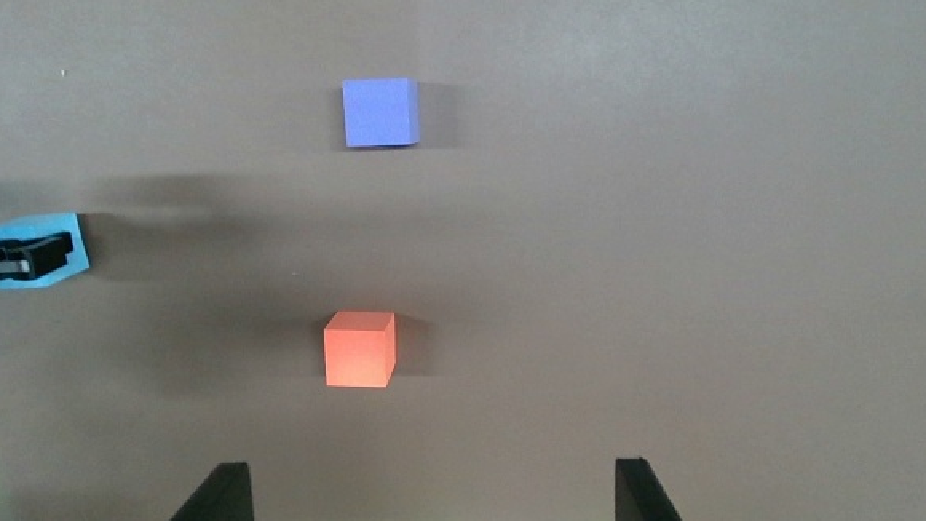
Looking at the orange block at (360, 338), how wide is it?
That'd be about 7.1 cm.
Measured side to side, is the blue block at (380, 106) larger than 10 cm? Yes or no?
no
How distant is the orange block at (360, 338) from the blue block at (380, 106)?
They're about 22.8 cm apart.
